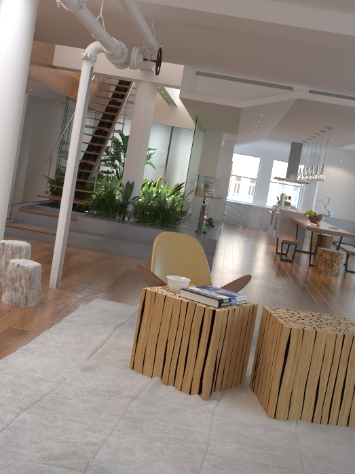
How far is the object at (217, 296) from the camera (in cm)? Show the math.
Endpoints: (181, 288), (242, 304)
Physical size: about 37.9 cm
Size in the image = sqrt((242 - 181)^2 + (304 - 288)^2) = 63 px
Focal length: about 600 px
Distance from the camera = focal length * physical size / size in the image = 600 * 37.9 / 63 = 361.0 cm
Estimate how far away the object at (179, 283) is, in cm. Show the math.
Endpoints: (167, 281), (190, 281)
Physical size: about 14.2 cm
Size in the image = 190 - 167 = 23 px
Distance from the camera = focal length * physical size / size in the image = 600 * 14.2 / 23 = 370.4 cm
